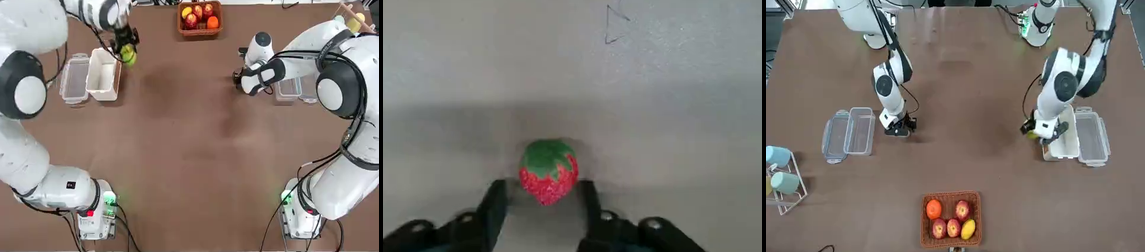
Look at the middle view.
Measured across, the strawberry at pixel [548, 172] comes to 3.4 centimetres.
